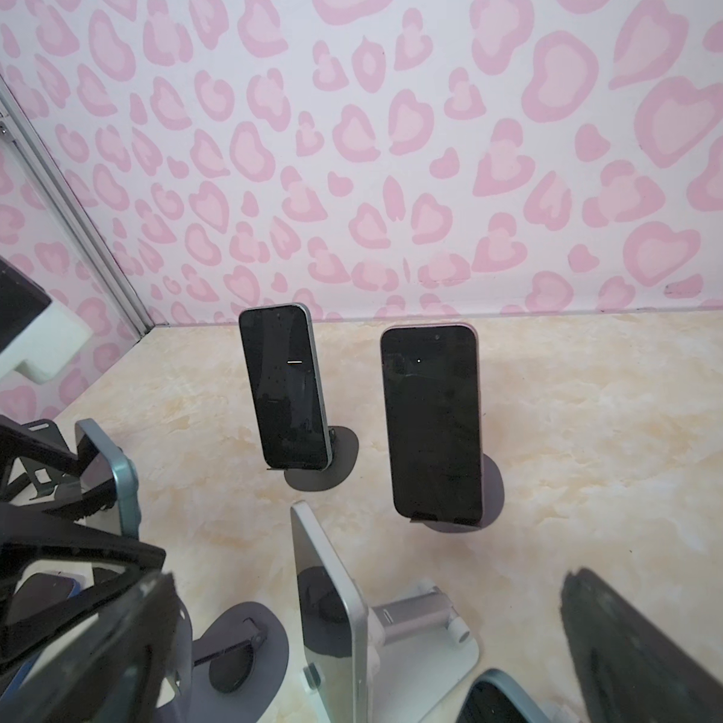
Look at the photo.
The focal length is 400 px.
### In the camera image, does the phone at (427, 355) fail to be on the gripper's left?
yes

### If the gripper swept sideways toward the phone, which of its sides, left or right, would the gripper reach first, as seen from the camera?
left

